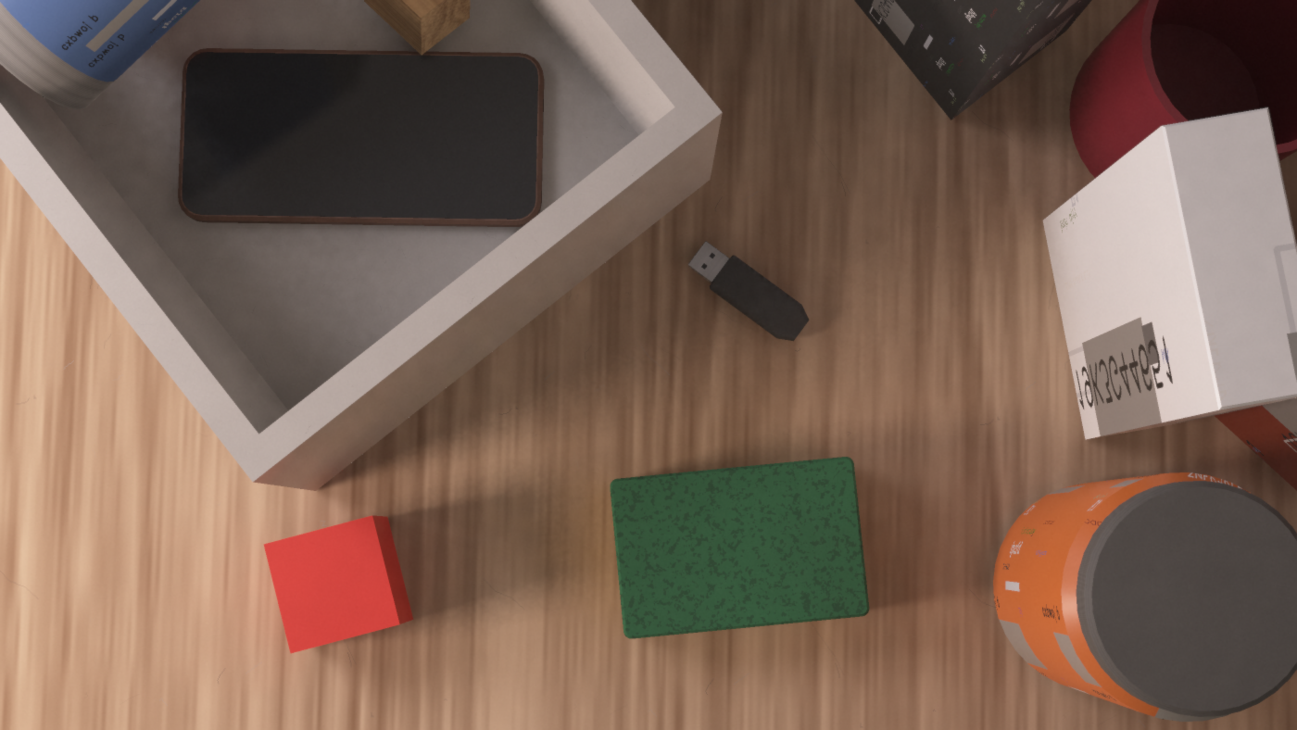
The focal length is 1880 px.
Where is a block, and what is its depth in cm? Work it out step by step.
Location: (338, 583)
Endpoints: (277, 598), (399, 566)
Size in the image = sqrt((399 - 277)**2 + (598 - 566)**2) = 126 px
Physical size ~ 4.7 cm
Depth = focal length * physical size / size in the image = 1880 * 4.7 / 126 = 70.1 cm
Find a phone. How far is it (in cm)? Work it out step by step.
Location: (361, 137)
Endpoints: (179, 134), (542, 140)
Size in the image = sqrt((542 - 179)**2 + (140 - 134)**2) = 363 px
Physical size ~ 14.4 cm
Depth = focal length * physical size / size in the image = 1880 * 14.4 / 363 = 74.6 cm
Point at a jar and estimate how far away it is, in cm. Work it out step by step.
Location: (1153, 594)
Endpoints: (1145, 476), (1145, 713)
Size in the image = 713 - 476 = 237 px
Physical size ~ 7.7 cm
Depth = focal length * physical size / size in the image = 1880 * 7.7 / 237 = 61.1 cm
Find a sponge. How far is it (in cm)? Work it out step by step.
Location: (738, 547)
Endpoints: (617, 559), (860, 535)
Size in the image = sqrt((860 - 617)**2 + (559 - 535)**2) = 244 px
Physical size ~ 9.2 cm
Depth = focal length * physical size / size in the image = 1880 * 9.2 / 244 = 70.9 cm
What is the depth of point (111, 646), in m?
0.737
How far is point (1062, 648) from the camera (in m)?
0.631
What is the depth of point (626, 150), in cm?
63.4
